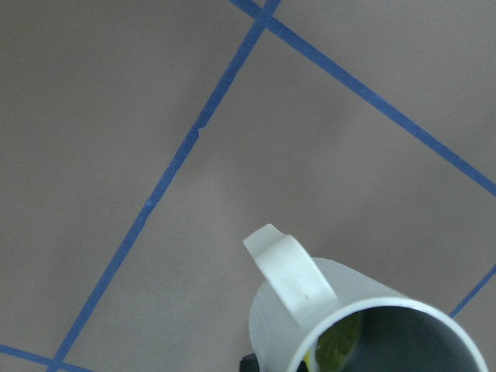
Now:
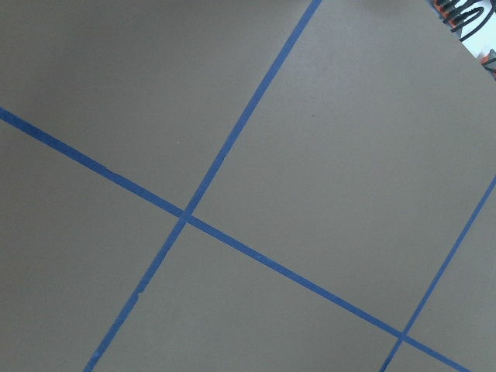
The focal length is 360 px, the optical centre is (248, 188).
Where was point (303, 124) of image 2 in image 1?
out of view
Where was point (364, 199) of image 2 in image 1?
out of view
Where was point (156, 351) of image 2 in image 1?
[221, 206]
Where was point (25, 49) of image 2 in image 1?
out of view
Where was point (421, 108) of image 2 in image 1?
out of view
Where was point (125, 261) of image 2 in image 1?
[180, 79]
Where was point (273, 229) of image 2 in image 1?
[390, 47]
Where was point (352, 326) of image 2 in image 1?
[476, 201]
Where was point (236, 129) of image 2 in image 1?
out of view
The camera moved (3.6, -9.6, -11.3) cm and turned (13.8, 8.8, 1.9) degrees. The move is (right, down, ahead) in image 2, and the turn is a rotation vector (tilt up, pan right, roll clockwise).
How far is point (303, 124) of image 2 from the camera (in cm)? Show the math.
In image 1: out of view, so can't triangulate
Depth ~ 44.7 cm
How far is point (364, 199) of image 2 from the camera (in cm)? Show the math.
In image 1: out of view, so can't triangulate
Depth ~ 49.2 cm
